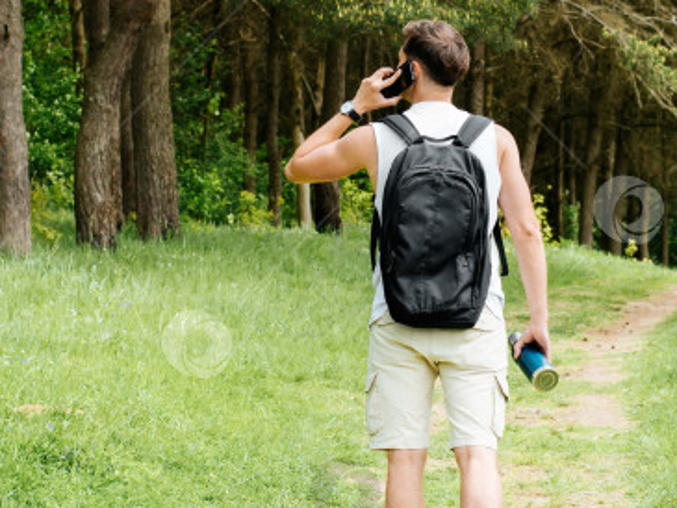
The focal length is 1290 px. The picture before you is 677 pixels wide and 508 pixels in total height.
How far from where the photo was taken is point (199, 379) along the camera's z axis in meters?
8.82

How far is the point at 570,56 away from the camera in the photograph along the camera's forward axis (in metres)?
27.9

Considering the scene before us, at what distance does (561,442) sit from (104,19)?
10.0 m

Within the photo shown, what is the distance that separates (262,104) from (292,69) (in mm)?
9924

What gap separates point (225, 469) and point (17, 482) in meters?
1.42

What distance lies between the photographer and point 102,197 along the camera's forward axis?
15.6m

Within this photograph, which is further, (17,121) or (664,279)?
(664,279)

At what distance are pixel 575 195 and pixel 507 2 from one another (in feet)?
107

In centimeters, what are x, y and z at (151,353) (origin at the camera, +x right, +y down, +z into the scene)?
(-132, 70, 907)

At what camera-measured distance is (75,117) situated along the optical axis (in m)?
30.9

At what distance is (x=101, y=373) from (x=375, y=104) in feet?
13.4

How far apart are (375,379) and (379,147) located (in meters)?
0.84

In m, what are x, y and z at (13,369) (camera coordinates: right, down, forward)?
(-1.94, 0.69, 7.65)

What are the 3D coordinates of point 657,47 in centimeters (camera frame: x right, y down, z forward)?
(515, -334, 2091)

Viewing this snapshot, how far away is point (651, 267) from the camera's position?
2925 cm

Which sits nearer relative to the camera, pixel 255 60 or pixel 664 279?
pixel 664 279

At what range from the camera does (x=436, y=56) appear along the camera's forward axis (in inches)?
186

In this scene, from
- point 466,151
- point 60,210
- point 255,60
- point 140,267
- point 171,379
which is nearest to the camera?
point 466,151

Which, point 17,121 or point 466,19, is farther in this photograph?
point 466,19

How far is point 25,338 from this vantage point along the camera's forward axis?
8.57m

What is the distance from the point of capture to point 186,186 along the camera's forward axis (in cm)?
2892

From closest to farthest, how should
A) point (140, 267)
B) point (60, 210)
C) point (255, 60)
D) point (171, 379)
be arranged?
point (171, 379), point (140, 267), point (60, 210), point (255, 60)

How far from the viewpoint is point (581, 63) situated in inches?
1111
